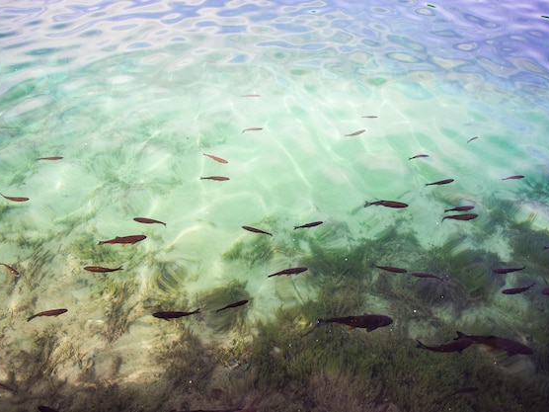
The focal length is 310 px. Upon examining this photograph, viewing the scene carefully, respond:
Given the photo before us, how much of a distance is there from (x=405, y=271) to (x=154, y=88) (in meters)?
5.72

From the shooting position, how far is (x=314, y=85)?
6.40 meters

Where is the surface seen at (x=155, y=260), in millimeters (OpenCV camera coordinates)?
(-1310, 599, 3437)

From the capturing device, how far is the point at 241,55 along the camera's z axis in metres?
7.47

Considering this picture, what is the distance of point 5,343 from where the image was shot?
8.90ft

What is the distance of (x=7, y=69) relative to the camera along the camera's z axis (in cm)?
679

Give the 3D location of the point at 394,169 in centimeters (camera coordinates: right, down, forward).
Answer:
(180, -55, 463)

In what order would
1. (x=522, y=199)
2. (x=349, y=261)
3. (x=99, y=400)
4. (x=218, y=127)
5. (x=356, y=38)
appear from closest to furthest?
(x=99, y=400) → (x=349, y=261) → (x=522, y=199) → (x=218, y=127) → (x=356, y=38)

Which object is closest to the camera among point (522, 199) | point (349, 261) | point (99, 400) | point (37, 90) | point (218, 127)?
point (99, 400)

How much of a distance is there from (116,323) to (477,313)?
11.4 feet

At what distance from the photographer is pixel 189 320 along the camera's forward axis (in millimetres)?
2897

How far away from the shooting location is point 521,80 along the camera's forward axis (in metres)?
6.66

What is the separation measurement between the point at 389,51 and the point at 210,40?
15.1ft

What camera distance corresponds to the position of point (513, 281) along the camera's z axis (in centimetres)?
330

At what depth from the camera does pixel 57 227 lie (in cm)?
375

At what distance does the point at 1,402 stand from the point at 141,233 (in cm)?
184

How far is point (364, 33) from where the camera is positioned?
8.56m

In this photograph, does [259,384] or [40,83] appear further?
[40,83]

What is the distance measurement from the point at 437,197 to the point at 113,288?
416 centimetres

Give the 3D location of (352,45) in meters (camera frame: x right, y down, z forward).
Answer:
(1.99, -4.11, 7.95)

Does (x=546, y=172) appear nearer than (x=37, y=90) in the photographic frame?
Yes

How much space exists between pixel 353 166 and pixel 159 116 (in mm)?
3498

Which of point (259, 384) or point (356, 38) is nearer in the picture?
point (259, 384)
